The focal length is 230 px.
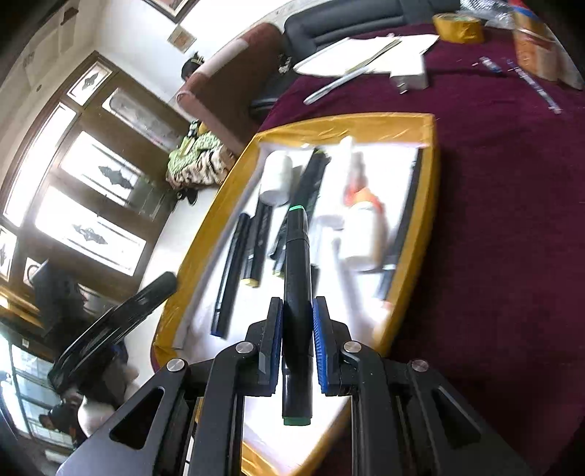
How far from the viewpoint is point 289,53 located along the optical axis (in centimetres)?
111.1

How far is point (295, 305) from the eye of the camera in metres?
0.12

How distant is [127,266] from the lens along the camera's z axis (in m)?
2.35

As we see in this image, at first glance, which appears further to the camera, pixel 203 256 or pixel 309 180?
pixel 203 256

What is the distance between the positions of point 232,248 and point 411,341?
0.19m

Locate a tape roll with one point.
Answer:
(458,27)

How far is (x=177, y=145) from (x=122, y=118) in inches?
37.51

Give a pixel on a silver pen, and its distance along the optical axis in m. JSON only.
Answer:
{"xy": [336, 84], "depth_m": 0.294}

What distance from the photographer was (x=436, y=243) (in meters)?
0.14

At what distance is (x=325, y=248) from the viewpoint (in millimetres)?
189

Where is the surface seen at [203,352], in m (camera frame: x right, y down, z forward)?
(-0.103, 0.119, 0.220)

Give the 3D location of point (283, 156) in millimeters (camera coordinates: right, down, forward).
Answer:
(-11, -102, 238)

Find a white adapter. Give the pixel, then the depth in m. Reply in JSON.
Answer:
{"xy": [409, 78], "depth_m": 0.197}

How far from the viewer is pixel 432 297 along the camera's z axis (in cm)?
12.8

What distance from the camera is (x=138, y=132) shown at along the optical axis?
208.6cm

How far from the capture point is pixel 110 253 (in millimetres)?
2144

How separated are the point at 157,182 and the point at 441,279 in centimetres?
315.4

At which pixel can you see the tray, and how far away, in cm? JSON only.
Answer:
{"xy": [431, 204], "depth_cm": 13.1}

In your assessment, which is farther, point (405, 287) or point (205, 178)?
point (205, 178)

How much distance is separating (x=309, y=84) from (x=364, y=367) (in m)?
0.45

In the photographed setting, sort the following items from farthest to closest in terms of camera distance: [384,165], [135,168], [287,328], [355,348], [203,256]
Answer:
1. [135,168]
2. [203,256]
3. [384,165]
4. [287,328]
5. [355,348]
